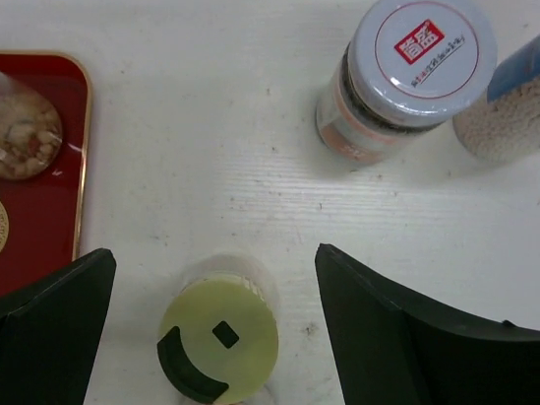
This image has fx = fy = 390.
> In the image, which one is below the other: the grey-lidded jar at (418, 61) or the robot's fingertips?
In the image, the robot's fingertips are below the grey-lidded jar at (418, 61).
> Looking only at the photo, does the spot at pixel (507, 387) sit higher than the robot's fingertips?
No.
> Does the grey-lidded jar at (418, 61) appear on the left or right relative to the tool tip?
My answer: right.
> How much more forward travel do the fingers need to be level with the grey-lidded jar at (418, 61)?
Approximately 0.072 m.
